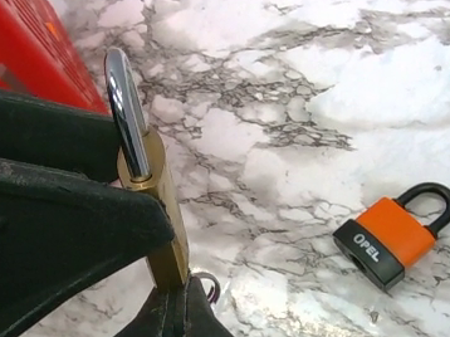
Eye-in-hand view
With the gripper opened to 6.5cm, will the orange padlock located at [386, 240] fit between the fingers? yes
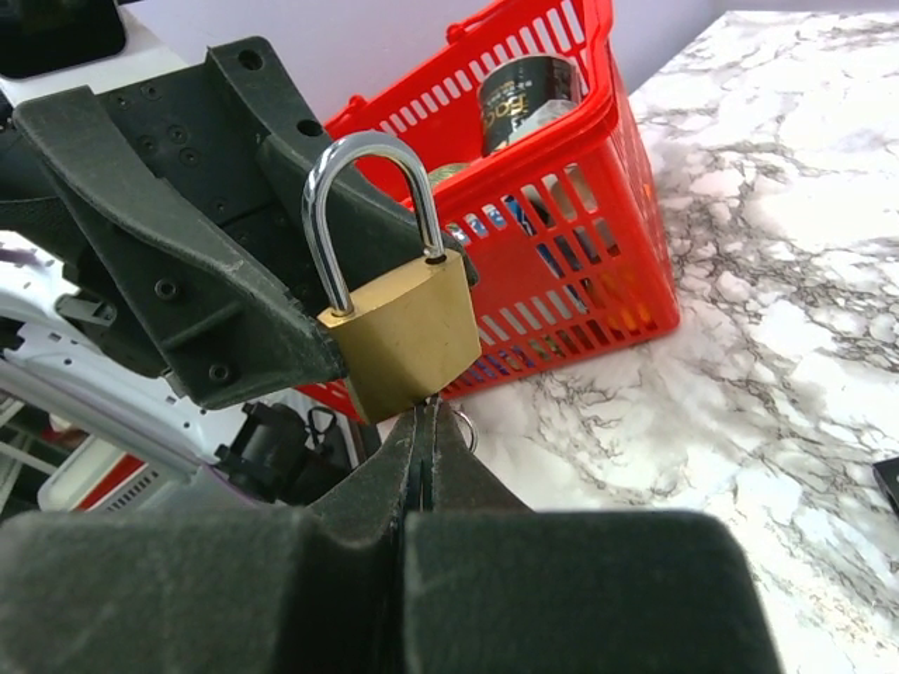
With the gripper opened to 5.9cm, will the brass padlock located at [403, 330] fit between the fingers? yes
